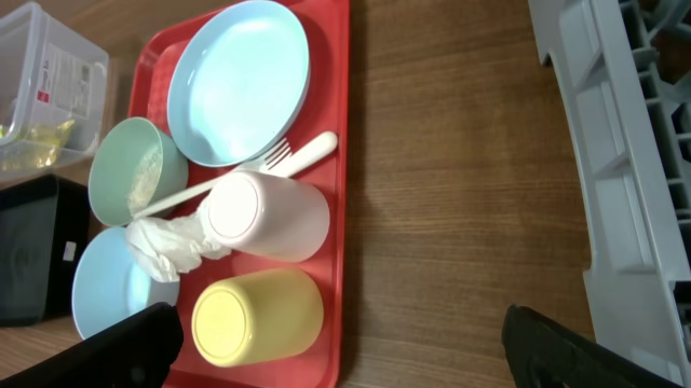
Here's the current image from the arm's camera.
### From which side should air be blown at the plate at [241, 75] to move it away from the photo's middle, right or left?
Right

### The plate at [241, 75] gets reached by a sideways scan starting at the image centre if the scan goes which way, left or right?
Left

